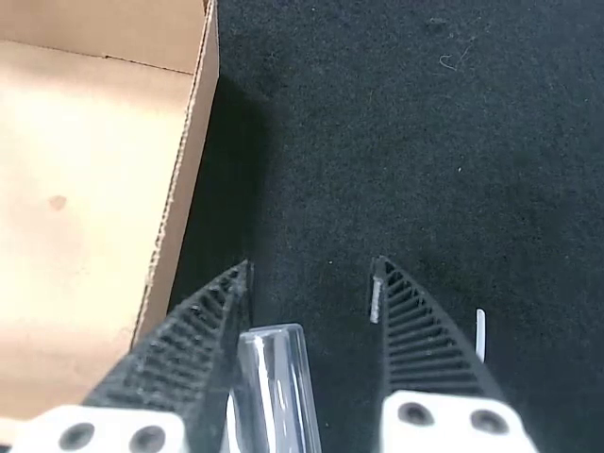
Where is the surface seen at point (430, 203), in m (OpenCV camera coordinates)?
(0.061, -0.008, 0.196)

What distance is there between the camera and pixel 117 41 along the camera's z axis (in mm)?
183

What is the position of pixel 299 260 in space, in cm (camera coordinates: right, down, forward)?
(0.1, 1.7, 18.3)

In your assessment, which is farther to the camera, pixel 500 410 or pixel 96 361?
pixel 96 361

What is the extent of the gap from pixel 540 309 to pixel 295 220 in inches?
4.46

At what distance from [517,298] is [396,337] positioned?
0.363 feet

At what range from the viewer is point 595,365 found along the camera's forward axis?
0.183 metres

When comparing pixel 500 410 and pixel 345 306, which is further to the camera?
pixel 345 306

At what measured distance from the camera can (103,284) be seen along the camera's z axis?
0.171 meters

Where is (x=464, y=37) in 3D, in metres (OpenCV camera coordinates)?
(0.087, -0.095, 0.222)

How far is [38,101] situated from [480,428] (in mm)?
204

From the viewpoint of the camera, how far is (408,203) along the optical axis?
195 mm

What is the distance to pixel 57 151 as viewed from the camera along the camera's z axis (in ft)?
0.600

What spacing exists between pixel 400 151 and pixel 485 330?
8.7cm

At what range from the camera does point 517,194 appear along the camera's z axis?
0.659 feet

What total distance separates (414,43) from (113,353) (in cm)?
19.9

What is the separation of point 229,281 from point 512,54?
19.6 centimetres

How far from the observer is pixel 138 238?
17.7cm

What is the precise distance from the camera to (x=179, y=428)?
0.237ft

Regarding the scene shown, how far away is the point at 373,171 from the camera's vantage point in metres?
0.197

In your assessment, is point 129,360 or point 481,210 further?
point 481,210
